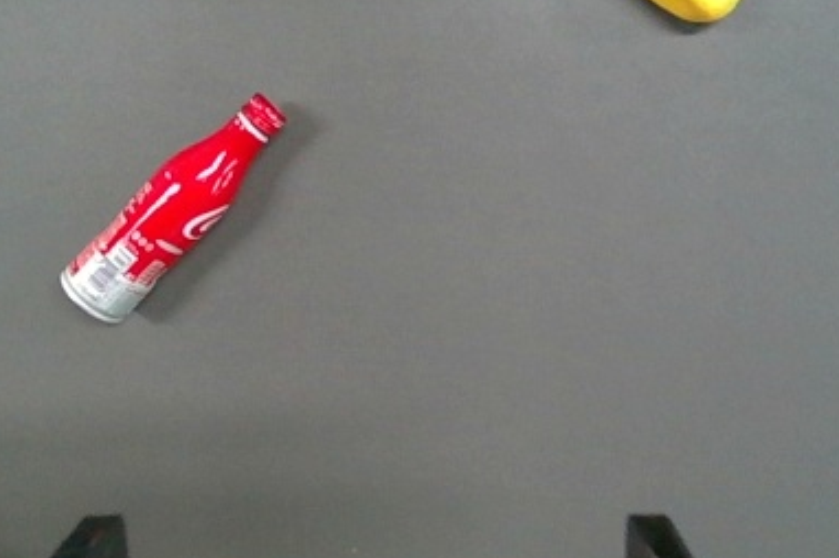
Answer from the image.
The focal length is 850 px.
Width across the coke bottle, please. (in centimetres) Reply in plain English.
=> Close to 5.1 cm.
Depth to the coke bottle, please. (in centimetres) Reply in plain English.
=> 56.0 cm from the camera.
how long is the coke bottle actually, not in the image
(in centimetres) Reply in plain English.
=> My estimate is 19.1 cm.
